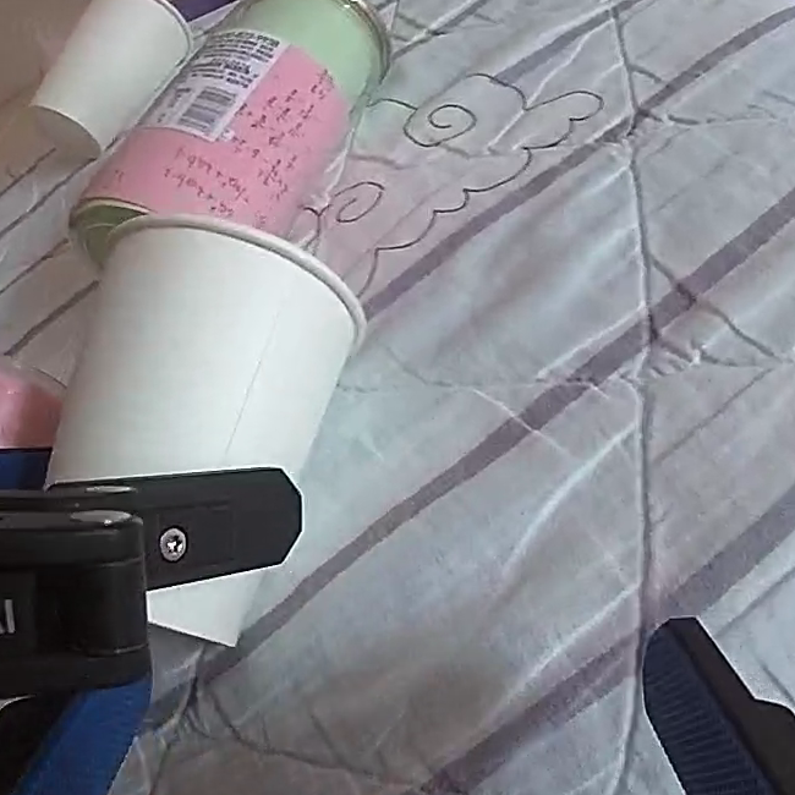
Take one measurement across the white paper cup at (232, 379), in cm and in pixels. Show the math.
True span: about 5.9 cm
Edges: (87, 339), (326, 405)
Apparent span = sqrt((326 - 87)^2 + (405 - 339)^2) = 248 px
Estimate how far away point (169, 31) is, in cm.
37.1
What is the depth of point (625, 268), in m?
0.19
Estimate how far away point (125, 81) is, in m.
0.36
